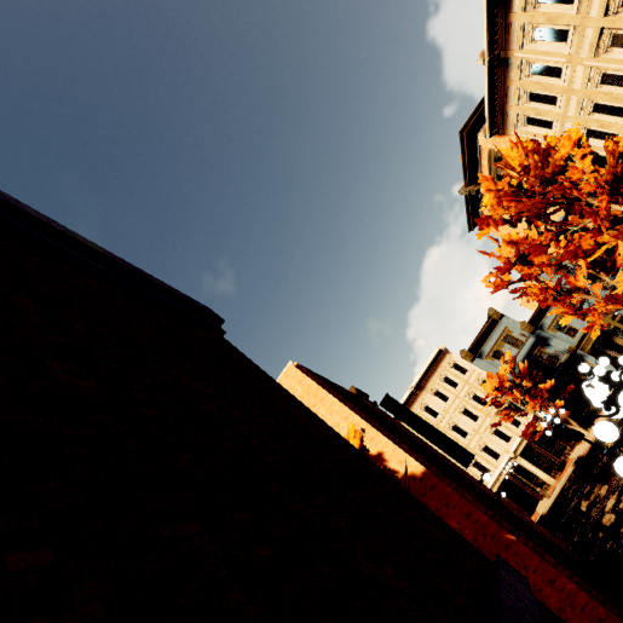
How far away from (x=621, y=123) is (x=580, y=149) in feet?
22.1

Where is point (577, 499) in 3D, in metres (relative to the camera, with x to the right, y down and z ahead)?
(14.68, 10.28, 21.26)

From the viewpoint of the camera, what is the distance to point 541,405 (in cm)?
3144

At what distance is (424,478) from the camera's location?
12022 mm

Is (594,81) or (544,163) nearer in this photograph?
(544,163)

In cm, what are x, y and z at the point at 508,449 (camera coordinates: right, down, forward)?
(1729, 1200, 3370)

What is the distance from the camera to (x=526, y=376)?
3280cm

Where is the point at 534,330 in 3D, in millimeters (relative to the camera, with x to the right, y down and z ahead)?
(20460, 1771, 35269)

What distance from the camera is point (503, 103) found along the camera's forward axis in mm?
20791

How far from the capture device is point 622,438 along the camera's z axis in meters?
20.7

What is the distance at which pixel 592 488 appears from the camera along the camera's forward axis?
19.8 metres

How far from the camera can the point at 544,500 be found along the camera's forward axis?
3050cm

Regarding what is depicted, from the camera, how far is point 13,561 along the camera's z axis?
111 centimetres

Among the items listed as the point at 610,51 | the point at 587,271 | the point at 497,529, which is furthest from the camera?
the point at 587,271

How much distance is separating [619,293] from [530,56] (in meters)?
13.3

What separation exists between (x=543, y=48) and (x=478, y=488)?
19523 mm

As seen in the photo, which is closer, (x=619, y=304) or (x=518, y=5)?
(x=518, y=5)

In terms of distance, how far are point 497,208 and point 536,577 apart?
12.6 m

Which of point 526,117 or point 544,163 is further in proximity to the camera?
point 526,117

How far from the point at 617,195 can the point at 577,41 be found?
7.39 metres

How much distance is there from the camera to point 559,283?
2273cm

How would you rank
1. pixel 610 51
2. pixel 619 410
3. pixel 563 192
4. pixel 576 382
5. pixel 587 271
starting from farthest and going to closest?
pixel 576 382, pixel 587 271, pixel 610 51, pixel 563 192, pixel 619 410

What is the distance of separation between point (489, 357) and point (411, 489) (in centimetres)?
2782
